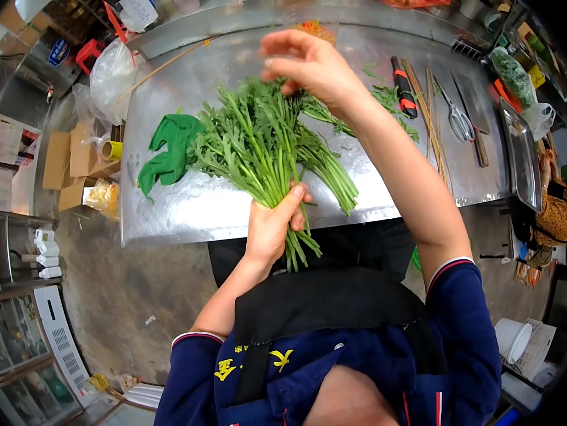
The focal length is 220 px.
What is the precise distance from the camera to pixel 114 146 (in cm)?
70.3

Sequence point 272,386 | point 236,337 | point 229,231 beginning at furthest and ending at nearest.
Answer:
point 229,231 > point 236,337 > point 272,386

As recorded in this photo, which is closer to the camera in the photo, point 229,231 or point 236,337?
point 236,337

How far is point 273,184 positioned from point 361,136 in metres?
0.119

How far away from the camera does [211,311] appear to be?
30.5cm

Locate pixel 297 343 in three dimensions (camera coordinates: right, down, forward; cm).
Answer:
(1.8, 13.9, 20.3)

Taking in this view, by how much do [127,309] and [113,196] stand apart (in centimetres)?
95.2

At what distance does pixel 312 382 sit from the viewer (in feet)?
0.460

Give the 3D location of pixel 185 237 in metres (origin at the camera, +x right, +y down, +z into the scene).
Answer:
(-0.208, 0.052, 0.428)

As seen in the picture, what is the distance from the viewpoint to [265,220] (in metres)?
0.266

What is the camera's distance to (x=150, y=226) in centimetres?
42.8

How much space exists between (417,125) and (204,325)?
0.636 m

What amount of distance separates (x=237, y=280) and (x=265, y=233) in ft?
0.262

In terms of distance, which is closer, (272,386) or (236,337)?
(272,386)

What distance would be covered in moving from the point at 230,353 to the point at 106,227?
5.129ft

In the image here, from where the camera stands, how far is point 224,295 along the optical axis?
295 millimetres

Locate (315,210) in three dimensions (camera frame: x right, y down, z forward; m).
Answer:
(0.062, -0.005, 0.423)

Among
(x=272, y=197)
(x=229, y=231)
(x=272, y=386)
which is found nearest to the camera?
(x=272, y=386)

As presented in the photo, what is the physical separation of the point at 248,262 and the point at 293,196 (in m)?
0.100

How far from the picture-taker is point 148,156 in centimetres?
44.6

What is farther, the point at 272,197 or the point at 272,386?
the point at 272,197

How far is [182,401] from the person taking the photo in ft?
0.462

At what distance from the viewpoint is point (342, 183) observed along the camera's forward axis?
0.407 meters
